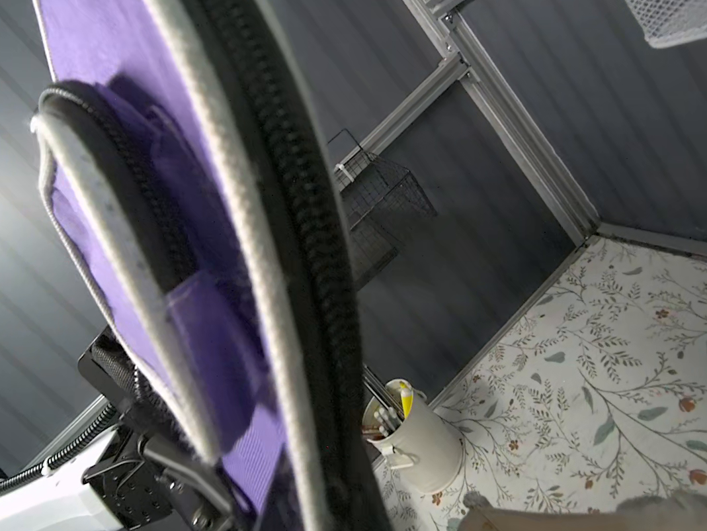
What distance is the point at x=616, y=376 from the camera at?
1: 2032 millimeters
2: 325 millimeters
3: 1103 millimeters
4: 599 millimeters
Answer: 4
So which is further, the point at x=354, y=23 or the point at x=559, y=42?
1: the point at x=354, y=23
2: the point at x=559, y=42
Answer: 1
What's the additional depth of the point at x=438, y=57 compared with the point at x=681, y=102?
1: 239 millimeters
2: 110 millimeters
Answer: 1
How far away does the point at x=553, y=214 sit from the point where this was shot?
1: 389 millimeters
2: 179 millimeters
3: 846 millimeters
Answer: 3
